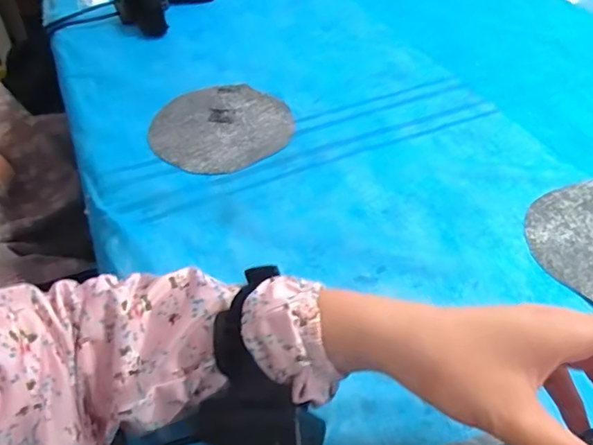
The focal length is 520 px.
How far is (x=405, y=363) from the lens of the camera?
0.791 feet

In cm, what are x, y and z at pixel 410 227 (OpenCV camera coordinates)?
(9.7, 0.4, 44.0)

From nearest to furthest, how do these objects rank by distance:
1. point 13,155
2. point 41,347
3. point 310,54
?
point 41,347
point 310,54
point 13,155

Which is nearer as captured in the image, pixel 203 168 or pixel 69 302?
pixel 69 302

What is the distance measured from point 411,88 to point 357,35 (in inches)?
5.80

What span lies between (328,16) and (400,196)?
37.8 centimetres

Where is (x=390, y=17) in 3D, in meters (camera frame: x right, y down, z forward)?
(0.134, -0.293, 0.741)

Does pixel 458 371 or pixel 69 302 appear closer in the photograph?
pixel 458 371

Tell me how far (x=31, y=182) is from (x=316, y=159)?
53.4 centimetres

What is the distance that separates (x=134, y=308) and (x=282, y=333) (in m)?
0.095

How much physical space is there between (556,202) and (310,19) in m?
0.430

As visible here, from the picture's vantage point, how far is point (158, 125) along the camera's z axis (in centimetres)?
55.6

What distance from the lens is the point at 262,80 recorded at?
0.614 meters

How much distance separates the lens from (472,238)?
43.2 centimetres

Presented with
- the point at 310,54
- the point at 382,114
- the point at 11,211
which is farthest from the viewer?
the point at 11,211

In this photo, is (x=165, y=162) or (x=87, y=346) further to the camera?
(x=165, y=162)

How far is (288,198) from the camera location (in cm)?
47.1

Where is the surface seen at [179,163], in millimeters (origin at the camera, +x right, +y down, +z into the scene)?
(-116, -59, 513)

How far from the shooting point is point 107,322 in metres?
0.303

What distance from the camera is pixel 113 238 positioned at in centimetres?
44.8

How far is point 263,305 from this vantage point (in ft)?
0.883

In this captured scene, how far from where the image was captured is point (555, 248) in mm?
420

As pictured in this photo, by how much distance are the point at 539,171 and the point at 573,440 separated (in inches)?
12.84
